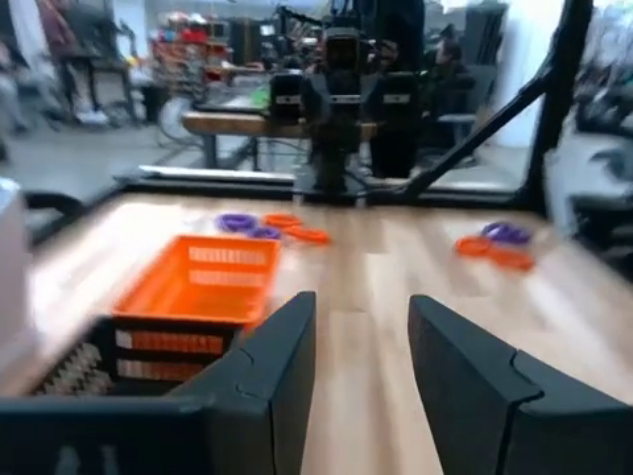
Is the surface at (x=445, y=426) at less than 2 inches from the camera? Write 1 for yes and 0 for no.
0
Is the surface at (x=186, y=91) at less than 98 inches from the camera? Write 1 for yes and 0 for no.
0
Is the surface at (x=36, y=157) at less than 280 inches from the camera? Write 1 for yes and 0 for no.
1
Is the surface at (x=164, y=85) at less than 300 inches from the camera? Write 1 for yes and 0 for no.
1
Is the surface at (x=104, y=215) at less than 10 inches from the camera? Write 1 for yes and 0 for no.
0
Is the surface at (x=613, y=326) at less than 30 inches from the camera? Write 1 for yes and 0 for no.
1
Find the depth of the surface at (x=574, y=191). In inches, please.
The surface at (x=574, y=191) sits about 28.2 inches away.
